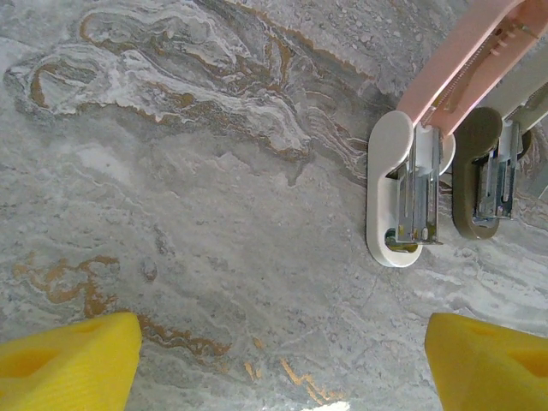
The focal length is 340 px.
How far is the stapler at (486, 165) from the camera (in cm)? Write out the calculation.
Real span ~ 8.5 cm
Endpoints: (462, 236), (520, 67)
Span in pixels = sqrt((520 - 462)**2 + (236 - 67)**2) = 179 px
Depth = focal length * real span / span in pixels = 340 * 8.5 / 179 = 16.1 cm
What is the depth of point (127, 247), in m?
0.110
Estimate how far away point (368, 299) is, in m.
0.147
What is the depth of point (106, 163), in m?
0.110
